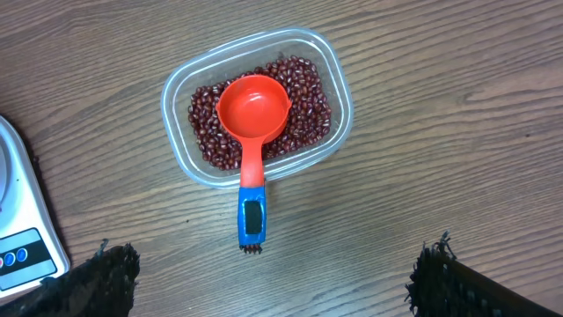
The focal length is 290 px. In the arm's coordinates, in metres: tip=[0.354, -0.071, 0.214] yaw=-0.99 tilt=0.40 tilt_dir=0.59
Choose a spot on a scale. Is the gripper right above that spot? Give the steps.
Scale: at (33, 260)
Spot straight below the gripper: (280, 183)
Error right in the image ~ -0.269 m
Error up in the image ~ -0.084 m
Image right, in the arm's axes = (cos(yaw), sin(yaw)) = (cos(-0.99), sin(-0.99)) = (0.549, -0.836)
Image up, in the arm's axes = (-sin(yaw), cos(yaw)) = (0.836, 0.549)
Move = error right * image right + error up * image up = -0.269 * (0.549, -0.836) + (-0.084) * (0.836, 0.549) = (-0.218, 0.179) m
Goal = tip + move = (0.354, -0.071) + (-0.218, 0.179) = (0.136, 0.108) m
Distance to move = sqrt((-0.218)**2 + 0.179**2) = 0.282 m
Lined up (within 0.02 m)? 0.282 >= 0.02, so no
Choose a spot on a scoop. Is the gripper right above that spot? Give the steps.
Scoop: at (255, 104)
Spot straight below the gripper: (280, 183)
Error right in the image ~ -0.024 m
Error up in the image ~ 0.082 m
Image right, in the arm's axes = (cos(yaw), sin(yaw)) = (cos(-0.99), sin(-0.99)) = (0.549, -0.836)
Image up, in the arm's axes = (-sin(yaw), cos(yaw)) = (0.836, 0.549)
Move = error right * image right + error up * image up = -0.024 * (0.549, -0.836) + 0.082 * (0.836, 0.549) = (0.055, 0.065) m
Goal = tip + move = (0.354, -0.071) + (0.055, 0.065) = (0.409, -0.006) m
Distance to move = sqrt(0.055**2 + 0.065**2) = 0.085 m
Lined up (within 0.02 m)? 0.085 >= 0.02, so no
